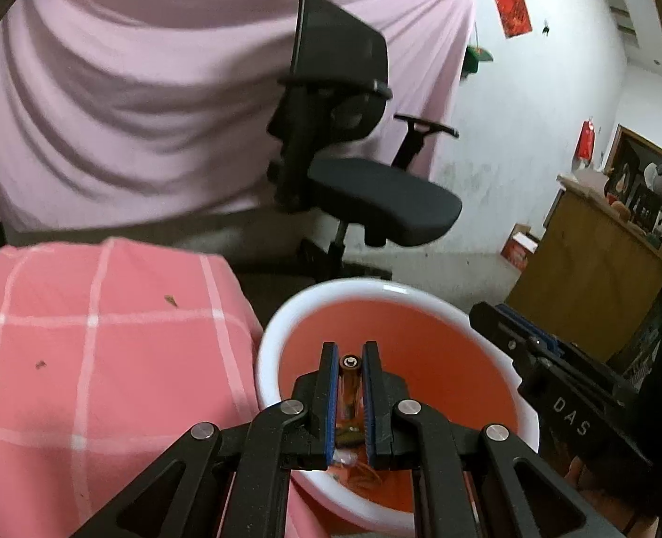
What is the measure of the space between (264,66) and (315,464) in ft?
3.05

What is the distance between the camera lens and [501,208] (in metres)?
1.69

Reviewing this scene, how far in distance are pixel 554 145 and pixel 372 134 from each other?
1727 mm

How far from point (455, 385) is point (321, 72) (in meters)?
0.69

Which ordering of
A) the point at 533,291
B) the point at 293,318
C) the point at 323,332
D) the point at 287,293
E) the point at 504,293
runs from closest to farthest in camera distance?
1. the point at 293,318
2. the point at 323,332
3. the point at 533,291
4. the point at 287,293
5. the point at 504,293

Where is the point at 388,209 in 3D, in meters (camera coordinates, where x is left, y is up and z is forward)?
(-0.101, 0.107, 0.500)

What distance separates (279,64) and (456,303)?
3.931 feet

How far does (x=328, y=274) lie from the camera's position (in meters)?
0.89

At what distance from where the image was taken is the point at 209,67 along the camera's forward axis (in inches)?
24.49

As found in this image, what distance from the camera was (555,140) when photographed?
1533 mm

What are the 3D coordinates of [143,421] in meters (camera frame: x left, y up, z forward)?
(0.105, -0.083, 0.119)

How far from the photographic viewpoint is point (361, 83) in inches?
14.88

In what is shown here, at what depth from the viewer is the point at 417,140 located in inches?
33.84

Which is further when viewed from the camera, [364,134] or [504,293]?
[504,293]

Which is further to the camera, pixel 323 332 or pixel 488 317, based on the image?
pixel 323 332

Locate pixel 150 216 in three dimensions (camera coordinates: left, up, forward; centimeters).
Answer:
(57.7, 17.1, 78.5)

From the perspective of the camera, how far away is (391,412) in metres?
0.08

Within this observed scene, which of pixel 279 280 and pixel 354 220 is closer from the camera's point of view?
pixel 354 220

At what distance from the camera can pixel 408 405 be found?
74mm

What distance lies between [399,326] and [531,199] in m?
2.16

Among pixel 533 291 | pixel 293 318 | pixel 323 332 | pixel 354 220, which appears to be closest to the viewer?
pixel 293 318

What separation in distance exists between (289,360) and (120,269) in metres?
0.17

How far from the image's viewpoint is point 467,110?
1120 millimetres
